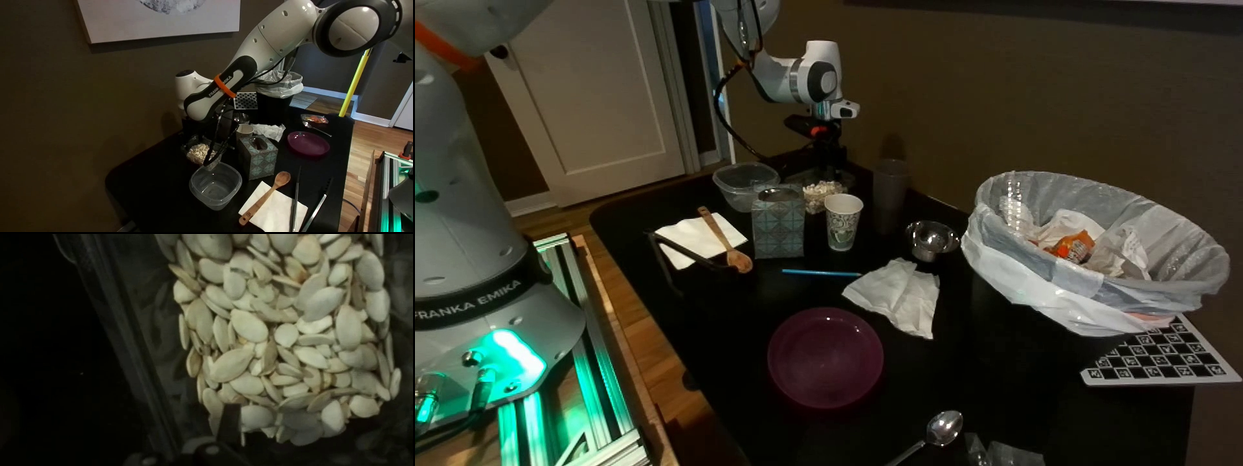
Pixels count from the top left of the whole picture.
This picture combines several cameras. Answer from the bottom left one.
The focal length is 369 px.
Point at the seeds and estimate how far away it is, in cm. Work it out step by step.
Position in the image: (282, 328)
Opposite edges: (179, 326), (388, 315)
Apparent span = √((388 − 179)² + (326 − 315)²) = 209 px
Actual span ≈ 10.4 cm
Distance = focal length × actual span ÷ apparent span = 369 × 10.4 ÷ 209 = 18.4 cm
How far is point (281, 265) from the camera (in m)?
0.174
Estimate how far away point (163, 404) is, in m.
0.169
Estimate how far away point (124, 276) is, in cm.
14.8
